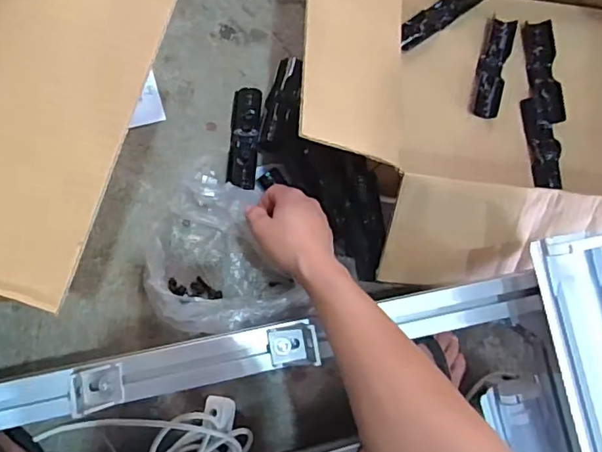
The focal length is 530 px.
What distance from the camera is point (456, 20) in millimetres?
673

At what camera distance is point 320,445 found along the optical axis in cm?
62.7

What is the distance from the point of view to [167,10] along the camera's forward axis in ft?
1.23

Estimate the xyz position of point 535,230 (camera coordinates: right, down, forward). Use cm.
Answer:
(26.0, 0.5, 62.5)

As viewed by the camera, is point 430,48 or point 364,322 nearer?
point 364,322

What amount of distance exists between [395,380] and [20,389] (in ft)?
1.06

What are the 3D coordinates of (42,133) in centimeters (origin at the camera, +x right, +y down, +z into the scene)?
(-18.3, -6.6, 35.2)

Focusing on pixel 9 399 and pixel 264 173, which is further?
pixel 264 173

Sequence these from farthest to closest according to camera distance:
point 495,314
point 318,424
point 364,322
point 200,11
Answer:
point 200,11
point 318,424
point 495,314
point 364,322

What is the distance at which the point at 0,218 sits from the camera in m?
0.34

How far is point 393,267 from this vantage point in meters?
0.61

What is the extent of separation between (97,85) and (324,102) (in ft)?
0.73

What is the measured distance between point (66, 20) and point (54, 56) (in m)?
0.03

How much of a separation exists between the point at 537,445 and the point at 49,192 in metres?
0.55

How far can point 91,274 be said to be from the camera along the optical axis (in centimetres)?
63.8

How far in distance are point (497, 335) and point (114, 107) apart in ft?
1.87

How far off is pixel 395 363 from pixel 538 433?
1.023ft

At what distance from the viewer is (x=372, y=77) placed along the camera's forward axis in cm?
55.9

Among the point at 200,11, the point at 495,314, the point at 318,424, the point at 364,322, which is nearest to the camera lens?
the point at 364,322

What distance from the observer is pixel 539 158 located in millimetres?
668

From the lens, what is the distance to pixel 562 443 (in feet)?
1.96

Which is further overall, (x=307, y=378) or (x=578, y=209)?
(x=307, y=378)

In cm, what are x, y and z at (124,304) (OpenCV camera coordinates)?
(-21.7, 9.6, 62.3)
